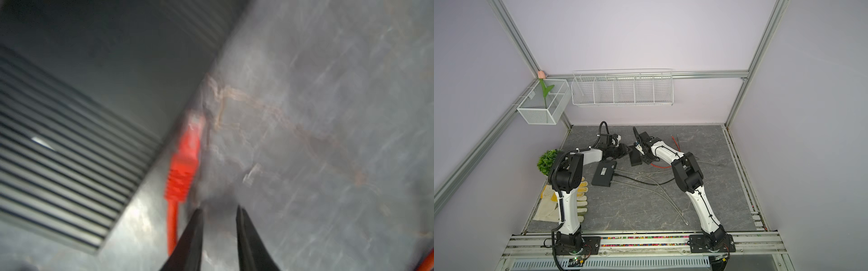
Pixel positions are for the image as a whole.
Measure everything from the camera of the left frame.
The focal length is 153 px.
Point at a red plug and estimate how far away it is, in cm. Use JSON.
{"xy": [185, 159], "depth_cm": 8.7}
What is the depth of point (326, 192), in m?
0.11
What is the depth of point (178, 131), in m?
0.09
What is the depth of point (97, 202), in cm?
8.4
